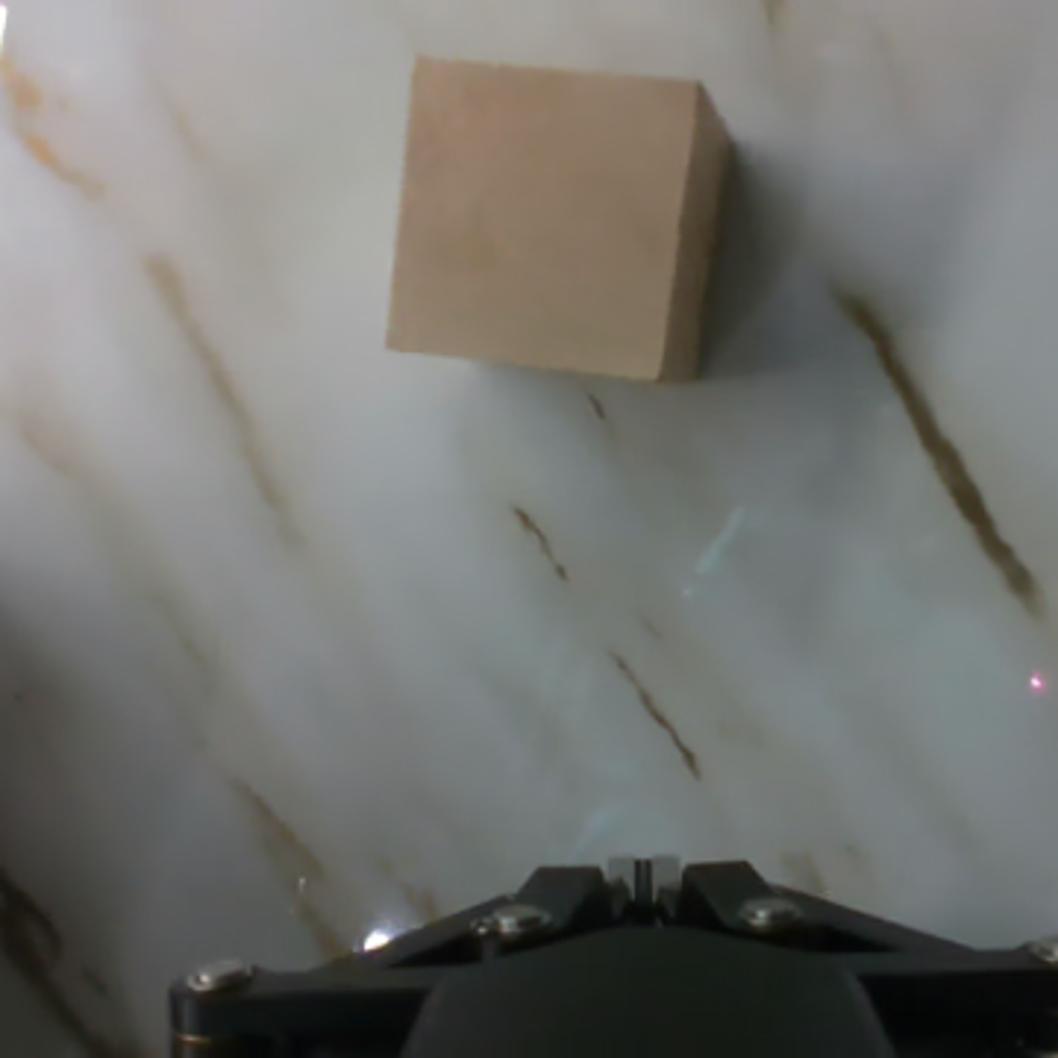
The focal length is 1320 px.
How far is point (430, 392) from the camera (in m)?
0.334
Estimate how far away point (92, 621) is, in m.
0.353
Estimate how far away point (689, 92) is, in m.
0.260
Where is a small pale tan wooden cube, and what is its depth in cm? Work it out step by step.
Position in the image: (562, 163)
Edge pixels: (546, 367), (574, 74)
Apparent size = sqrt((574 - 546)**2 + (367 - 74)**2) = 294 px
Real size ~ 5.8 cm
Distance from the camera = focal length * real size / apparent size = 1320 * 5.8 / 294 = 26.0 cm
